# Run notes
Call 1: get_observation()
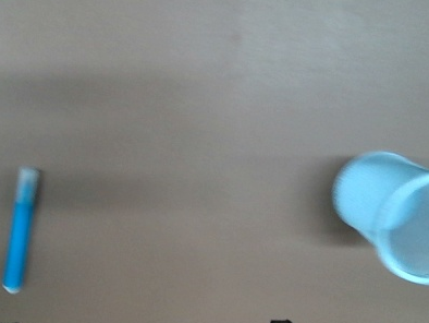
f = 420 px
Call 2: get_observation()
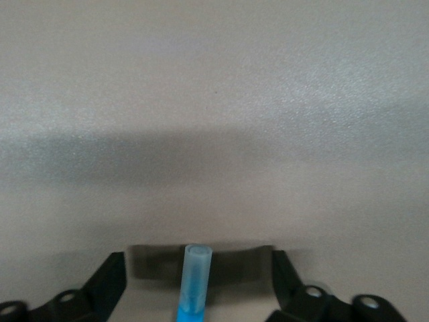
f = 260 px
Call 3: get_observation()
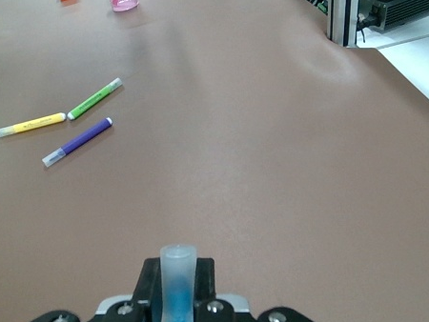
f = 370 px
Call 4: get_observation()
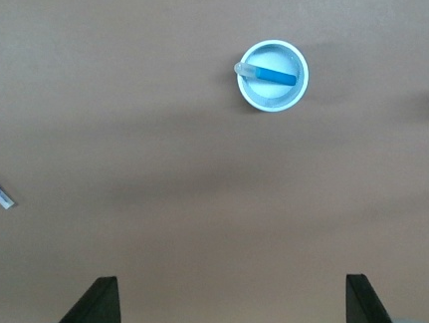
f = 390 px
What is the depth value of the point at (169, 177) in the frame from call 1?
40.4 cm from the camera.

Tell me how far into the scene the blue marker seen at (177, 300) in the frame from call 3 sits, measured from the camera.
Roughly 14.8 cm.

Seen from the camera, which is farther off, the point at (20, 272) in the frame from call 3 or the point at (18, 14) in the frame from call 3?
The point at (18, 14) in the frame from call 3.

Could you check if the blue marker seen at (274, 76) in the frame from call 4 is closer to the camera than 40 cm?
No

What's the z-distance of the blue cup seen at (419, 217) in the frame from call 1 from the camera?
Roughly 40.5 cm.

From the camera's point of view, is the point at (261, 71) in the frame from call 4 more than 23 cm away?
Yes

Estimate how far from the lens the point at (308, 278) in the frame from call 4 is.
Around 65.2 cm.

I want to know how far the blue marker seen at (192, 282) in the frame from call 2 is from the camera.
14.1 cm, roughly.

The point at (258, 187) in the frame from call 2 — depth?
Around 14.5 cm.

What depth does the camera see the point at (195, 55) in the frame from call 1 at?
Close to 38.1 cm.

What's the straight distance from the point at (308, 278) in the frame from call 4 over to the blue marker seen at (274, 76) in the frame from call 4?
Straight line: 35.3 cm.

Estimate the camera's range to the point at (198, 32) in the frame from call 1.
Estimated at 37.7 cm.

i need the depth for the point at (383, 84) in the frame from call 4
54.5 cm or so.

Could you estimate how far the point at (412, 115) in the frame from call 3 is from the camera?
It's roughly 54.0 cm from the lens.

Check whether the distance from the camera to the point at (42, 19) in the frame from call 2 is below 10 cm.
No

